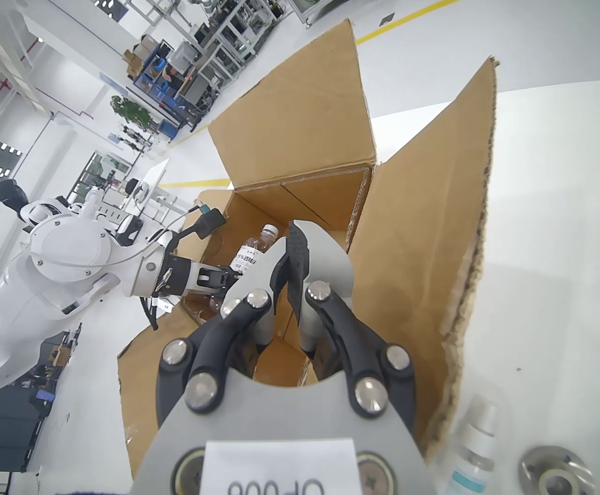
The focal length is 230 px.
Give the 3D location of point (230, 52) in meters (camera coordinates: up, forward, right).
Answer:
(3.728, 4.255, -1.228)

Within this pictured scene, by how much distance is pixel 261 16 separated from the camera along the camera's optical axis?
420.9 centimetres

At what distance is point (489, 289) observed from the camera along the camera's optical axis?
0.788ft

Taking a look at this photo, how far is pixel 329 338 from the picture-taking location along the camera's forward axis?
0.079 metres

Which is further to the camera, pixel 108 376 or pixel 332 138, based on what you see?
pixel 108 376

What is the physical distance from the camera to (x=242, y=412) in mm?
54

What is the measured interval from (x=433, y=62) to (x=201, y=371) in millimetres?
1854

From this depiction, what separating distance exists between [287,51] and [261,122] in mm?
3783

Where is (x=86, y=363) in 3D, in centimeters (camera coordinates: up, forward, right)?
(-180.1, 308.6, -300.1)

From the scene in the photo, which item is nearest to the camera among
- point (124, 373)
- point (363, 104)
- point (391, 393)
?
point (391, 393)

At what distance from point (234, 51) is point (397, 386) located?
18.905 feet

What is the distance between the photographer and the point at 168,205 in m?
2.395

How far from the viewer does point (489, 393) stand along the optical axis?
0.205 meters

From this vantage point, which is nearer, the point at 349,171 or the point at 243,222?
the point at 349,171

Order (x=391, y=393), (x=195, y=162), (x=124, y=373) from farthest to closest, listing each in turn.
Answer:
(x=195, y=162) → (x=124, y=373) → (x=391, y=393)

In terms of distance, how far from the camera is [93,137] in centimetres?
563.1

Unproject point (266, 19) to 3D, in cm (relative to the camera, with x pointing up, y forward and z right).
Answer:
(445.6, 425.6, -51.0)

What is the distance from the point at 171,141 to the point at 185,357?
269.81 inches

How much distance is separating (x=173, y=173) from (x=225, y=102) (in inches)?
65.73

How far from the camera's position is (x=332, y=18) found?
8.391 ft

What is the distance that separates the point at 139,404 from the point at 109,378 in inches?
126.17

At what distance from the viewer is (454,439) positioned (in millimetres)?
206

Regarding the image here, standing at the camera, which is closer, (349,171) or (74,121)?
(349,171)
